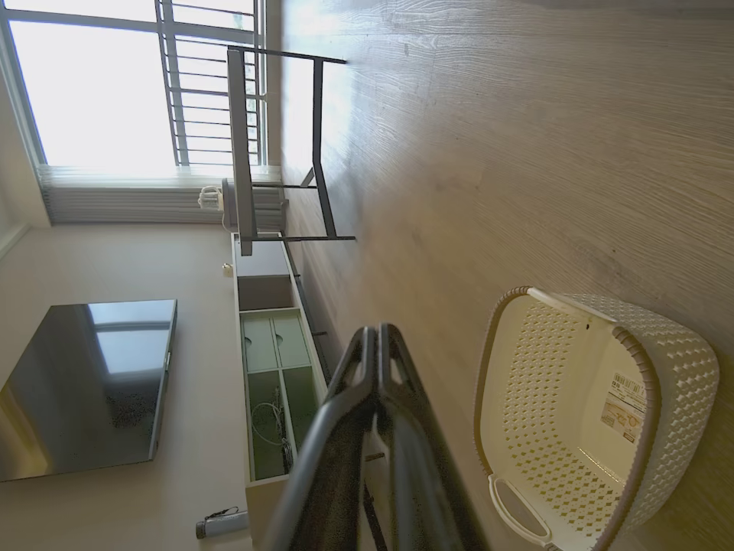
What's the as-the-crow-flies distance from the basket located at [681, 359] to the dark television located at [69, 391]? The distance is about 7.3 ft.
Can you tell how far the surface at [105, 184] is from the camera? That's 10.8 ft.
The dark television located at [69, 391] is how far from the camera? It's about 5.7 ft away.
